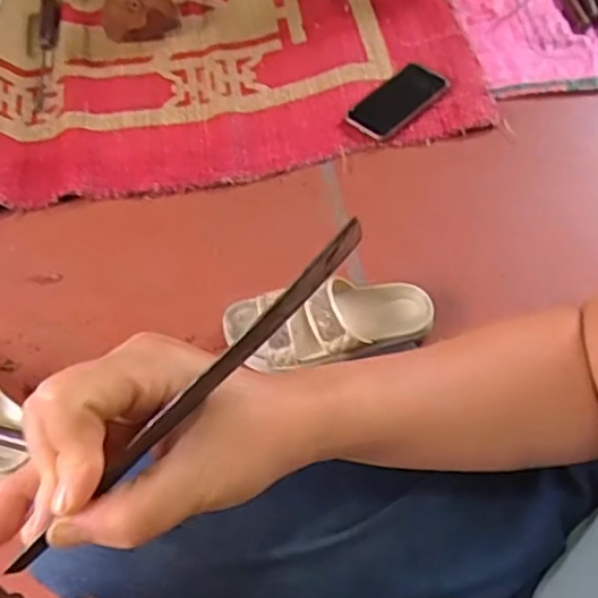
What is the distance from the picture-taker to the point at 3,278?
2.694ft

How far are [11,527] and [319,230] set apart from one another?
0.63 meters

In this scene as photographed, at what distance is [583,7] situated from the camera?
3.416 feet

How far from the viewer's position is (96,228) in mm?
853

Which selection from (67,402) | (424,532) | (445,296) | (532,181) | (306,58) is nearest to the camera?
(67,402)

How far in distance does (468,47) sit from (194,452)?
940 millimetres

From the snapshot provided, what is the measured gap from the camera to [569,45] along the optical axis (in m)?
1.01

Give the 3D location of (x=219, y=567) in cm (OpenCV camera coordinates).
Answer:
(-3.8, 12.9, 32.1)

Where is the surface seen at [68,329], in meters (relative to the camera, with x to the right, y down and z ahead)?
(-0.264, 0.035, 0.784)

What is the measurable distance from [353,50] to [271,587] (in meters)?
0.88

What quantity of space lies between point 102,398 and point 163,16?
0.94 m

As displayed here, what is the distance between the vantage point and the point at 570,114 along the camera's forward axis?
0.94 meters

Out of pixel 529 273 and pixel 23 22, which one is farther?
pixel 23 22

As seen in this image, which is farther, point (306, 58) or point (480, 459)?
point (306, 58)

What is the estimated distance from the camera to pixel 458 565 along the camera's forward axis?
1.156 ft

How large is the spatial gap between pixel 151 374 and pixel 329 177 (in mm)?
683

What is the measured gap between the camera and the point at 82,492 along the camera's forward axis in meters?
0.23

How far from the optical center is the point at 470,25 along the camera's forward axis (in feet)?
3.44

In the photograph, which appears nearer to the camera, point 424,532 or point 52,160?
point 424,532

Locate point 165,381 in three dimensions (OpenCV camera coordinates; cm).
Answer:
(-4.7, 2.9, 24.1)

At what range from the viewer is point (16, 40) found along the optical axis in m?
1.05

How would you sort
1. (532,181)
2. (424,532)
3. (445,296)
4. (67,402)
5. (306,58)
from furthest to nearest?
(306,58)
(532,181)
(445,296)
(424,532)
(67,402)

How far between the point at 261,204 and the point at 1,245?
12.73 inches
